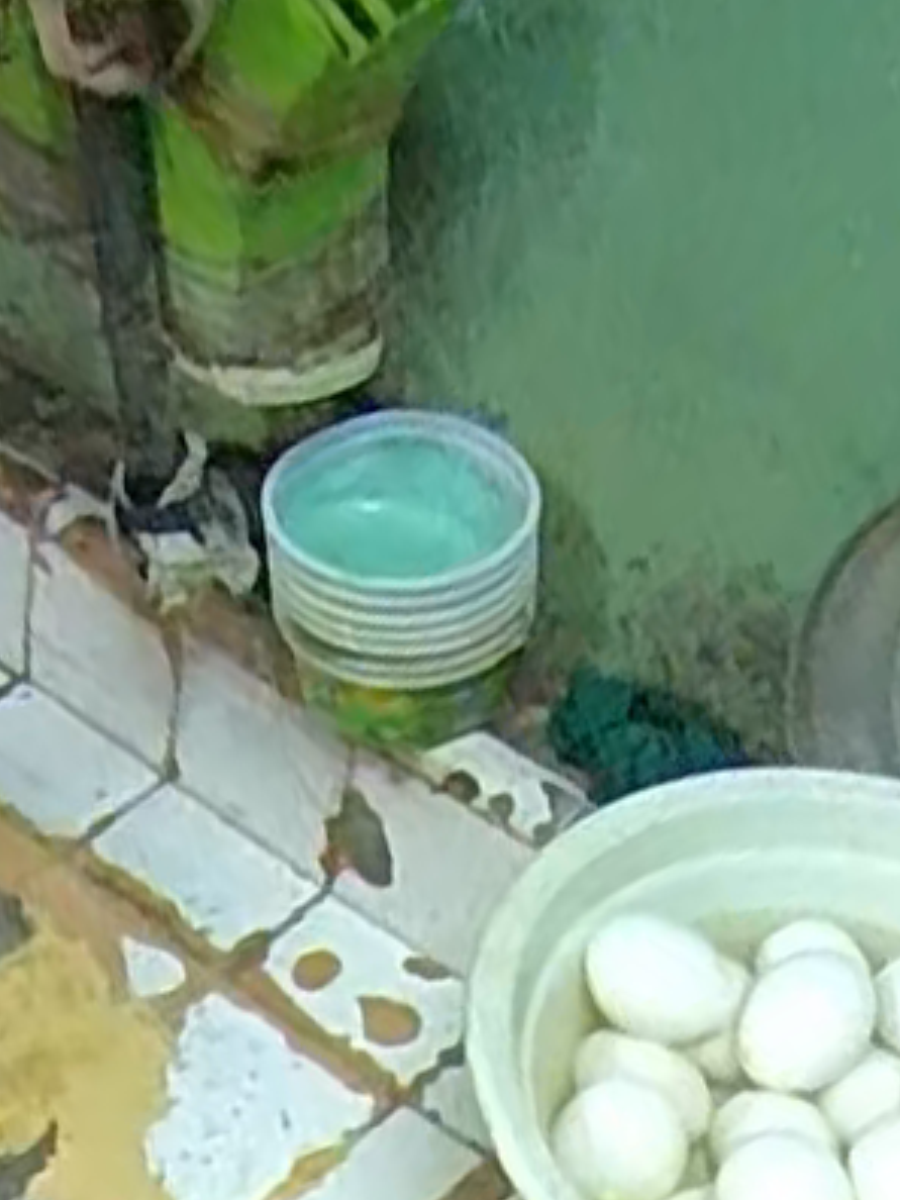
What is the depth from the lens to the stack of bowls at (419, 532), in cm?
80.9
